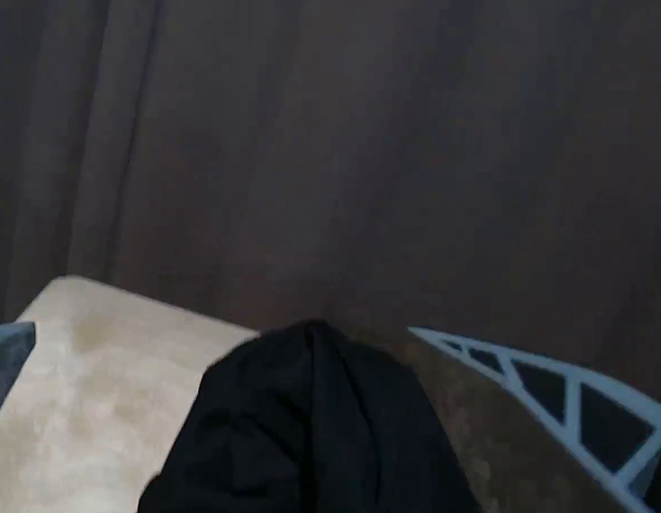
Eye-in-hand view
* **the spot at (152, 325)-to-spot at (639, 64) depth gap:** 50.1 cm
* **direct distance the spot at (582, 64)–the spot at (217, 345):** 76.6 cm
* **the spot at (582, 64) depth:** 85.6 cm
